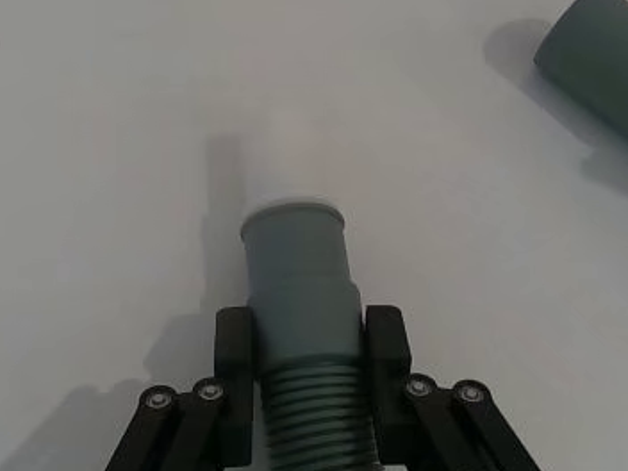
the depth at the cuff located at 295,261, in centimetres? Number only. 16.8
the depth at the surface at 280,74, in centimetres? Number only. 19.7
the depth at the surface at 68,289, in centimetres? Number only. 16.0
